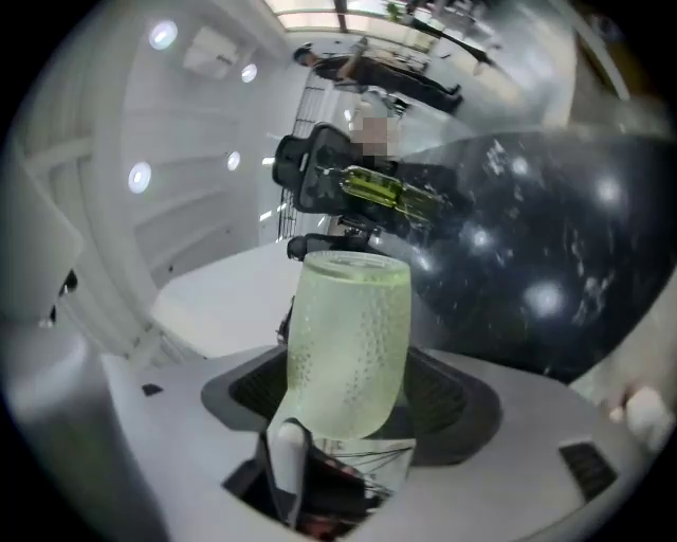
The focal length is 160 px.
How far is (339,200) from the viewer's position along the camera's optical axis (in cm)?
88.8

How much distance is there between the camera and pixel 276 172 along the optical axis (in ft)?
2.517

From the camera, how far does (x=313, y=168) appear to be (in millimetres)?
760

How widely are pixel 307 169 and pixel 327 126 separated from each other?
269mm

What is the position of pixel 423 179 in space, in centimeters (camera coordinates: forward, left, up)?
(19.3, -11.5, 12.5)

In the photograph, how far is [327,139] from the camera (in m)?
0.705

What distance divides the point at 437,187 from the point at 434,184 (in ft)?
0.037

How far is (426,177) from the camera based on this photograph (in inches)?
7.24

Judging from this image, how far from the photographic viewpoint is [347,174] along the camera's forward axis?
0.299 m

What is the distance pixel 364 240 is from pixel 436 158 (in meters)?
1.255

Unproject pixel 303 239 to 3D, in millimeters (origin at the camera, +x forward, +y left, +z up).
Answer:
(1310, 324, 243)

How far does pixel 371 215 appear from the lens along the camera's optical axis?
96.4cm

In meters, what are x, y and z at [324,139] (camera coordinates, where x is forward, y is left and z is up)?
(0.701, 0.091, 0.679)

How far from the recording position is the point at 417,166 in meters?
0.230

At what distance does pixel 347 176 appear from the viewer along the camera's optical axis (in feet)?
0.987
